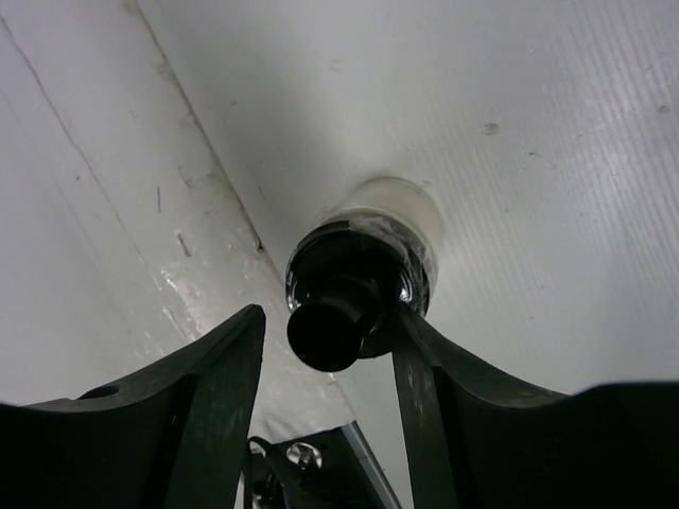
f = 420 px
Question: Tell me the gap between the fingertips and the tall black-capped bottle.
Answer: 0.9 inches

